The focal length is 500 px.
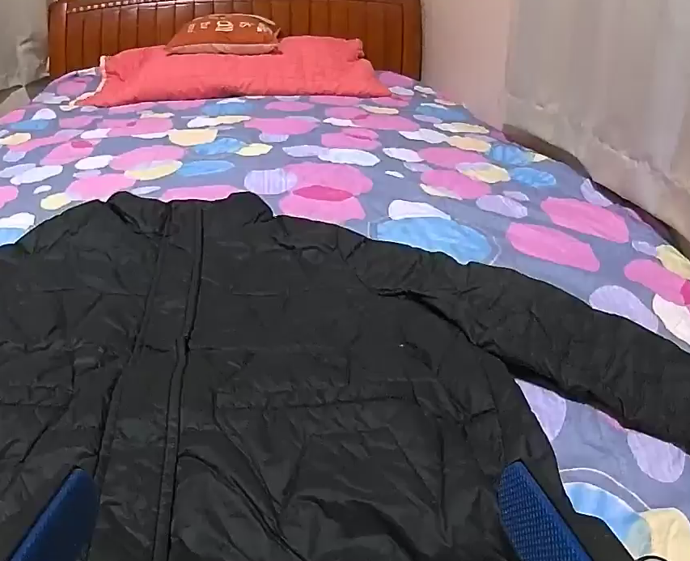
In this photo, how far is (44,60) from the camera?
5.231 feet

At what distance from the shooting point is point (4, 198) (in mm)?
692

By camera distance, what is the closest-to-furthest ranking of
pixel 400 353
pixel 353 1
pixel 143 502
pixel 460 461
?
1. pixel 143 502
2. pixel 460 461
3. pixel 400 353
4. pixel 353 1

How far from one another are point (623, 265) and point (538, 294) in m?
0.235

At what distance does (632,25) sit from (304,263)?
28.07 inches

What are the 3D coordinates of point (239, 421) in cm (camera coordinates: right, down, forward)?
(-6.7, 9.0, 30.4)

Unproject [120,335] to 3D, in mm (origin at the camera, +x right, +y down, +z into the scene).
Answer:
(-191, 44, 392)

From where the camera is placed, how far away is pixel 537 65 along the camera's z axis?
3.150 ft

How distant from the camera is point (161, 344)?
1.278 feet

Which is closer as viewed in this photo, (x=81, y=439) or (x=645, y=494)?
(x=81, y=439)

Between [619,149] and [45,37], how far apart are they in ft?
6.443

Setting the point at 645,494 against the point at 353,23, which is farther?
the point at 353,23

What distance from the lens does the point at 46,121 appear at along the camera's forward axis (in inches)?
47.36

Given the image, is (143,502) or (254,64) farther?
(254,64)

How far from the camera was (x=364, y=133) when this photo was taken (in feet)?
3.410

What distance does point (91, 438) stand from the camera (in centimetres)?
27.0

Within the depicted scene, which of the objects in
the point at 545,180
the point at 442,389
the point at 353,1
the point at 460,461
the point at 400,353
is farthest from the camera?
the point at 353,1

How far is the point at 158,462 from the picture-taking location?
26.8 centimetres

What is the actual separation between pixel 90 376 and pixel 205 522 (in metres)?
0.150

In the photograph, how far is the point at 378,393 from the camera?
0.338 metres

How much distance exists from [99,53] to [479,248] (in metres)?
1.740

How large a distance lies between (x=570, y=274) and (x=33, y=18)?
6.623 feet

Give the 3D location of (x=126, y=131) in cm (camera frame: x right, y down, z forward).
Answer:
(-49.7, -35.8, 104.4)
